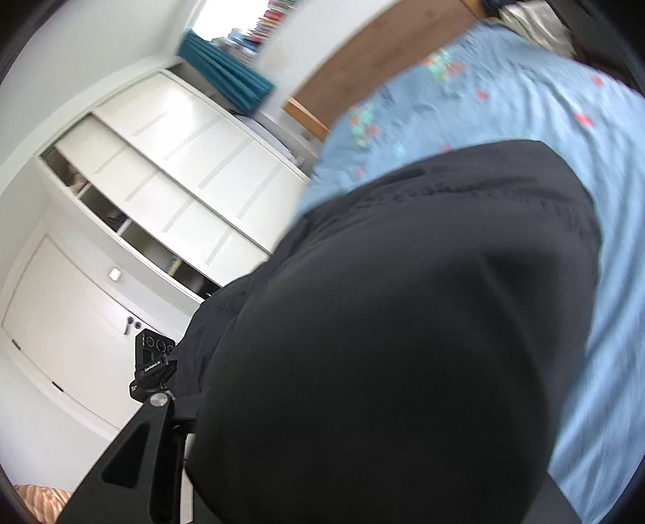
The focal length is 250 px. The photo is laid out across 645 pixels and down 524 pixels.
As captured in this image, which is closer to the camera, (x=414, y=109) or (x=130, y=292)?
(x=414, y=109)

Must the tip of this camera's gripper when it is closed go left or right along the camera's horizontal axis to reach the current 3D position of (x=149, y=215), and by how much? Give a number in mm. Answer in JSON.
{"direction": "left", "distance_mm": 889}

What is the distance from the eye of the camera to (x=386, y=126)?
0.964 m

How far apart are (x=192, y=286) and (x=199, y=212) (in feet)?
1.374

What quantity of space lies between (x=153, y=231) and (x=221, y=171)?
57.0 cm

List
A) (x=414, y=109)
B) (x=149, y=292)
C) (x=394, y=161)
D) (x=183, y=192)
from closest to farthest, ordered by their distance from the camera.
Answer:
(x=394, y=161) < (x=414, y=109) < (x=183, y=192) < (x=149, y=292)

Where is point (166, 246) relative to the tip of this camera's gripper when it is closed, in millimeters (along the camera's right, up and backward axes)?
(-783, 165, -963)

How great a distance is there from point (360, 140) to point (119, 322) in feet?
6.088

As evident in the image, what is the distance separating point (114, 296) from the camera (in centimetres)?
125.5

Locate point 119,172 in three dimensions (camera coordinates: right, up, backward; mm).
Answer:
(-1116, 555, -957)

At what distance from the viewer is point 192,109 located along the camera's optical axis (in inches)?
50.83

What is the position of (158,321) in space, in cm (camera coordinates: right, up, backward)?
(-110.8, -34.3, -141.9)

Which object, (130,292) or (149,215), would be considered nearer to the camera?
(149,215)

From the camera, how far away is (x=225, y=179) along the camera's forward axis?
4.458ft

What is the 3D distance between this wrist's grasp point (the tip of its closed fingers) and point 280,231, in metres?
1.454

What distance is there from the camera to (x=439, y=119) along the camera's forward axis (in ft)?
2.008

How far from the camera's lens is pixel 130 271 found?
1.266m

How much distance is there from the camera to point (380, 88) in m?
1.100

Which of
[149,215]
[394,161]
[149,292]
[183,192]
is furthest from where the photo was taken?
[149,292]

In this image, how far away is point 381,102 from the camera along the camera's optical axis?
41.19 inches

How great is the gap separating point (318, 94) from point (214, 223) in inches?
43.34

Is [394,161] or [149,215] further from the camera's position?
[149,215]

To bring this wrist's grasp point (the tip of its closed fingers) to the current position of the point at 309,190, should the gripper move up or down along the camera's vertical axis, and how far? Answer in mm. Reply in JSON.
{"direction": "up", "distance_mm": 480}

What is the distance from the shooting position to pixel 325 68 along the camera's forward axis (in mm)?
1190

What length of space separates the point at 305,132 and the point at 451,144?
1.521 meters

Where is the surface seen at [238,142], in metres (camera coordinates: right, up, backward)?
(-0.560, 0.896, -1.483)

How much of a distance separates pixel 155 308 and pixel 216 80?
1.780 meters
